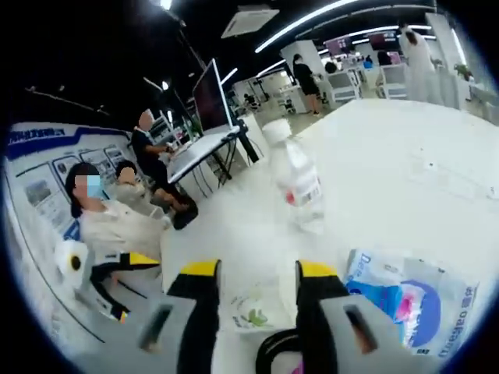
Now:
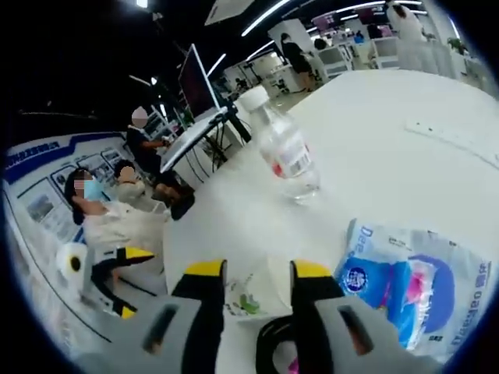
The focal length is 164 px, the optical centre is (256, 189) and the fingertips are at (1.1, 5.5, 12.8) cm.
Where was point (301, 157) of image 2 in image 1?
[313, 189]
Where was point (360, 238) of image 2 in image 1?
[359, 264]
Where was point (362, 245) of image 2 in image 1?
[360, 270]
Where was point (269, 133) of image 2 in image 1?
[287, 166]
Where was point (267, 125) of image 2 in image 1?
[287, 159]
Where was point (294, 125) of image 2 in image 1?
[310, 160]
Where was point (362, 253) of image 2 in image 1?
[360, 277]
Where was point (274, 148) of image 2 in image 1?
[290, 180]
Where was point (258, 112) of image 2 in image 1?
[279, 145]
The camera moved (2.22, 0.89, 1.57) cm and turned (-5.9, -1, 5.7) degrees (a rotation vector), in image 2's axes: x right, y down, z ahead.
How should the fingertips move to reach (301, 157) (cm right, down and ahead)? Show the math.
Match in image 1: (313, 189)
Lens distortion: too large to triangulate
Depth ≈ 18.8 cm
Right of the camera ≈ 5.3 cm
Down from the camera ≈ -3.9 cm
From the fingertips = (right, down, depth) − fingertips = (5.3, -3.9, 18.8) − (1.1, 5.5, 12.8) = (4.2, -9.4, 6.0) cm
Would closing now pinch that exact spot? no
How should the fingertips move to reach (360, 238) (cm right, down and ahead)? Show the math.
Match in image 1: (359, 264)
Lens distortion: too large to triangulate
Depth ≈ 13.8 cm
Right of the camera ≈ 10.6 cm
Down from the camera ≈ 5.0 cm
From the fingertips = (right, down, depth) − fingertips = (10.6, 5.0, 13.8) − (1.1, 5.5, 12.8) = (9.5, -0.5, 1.0) cm
Would closing now pinch that exact spot? no
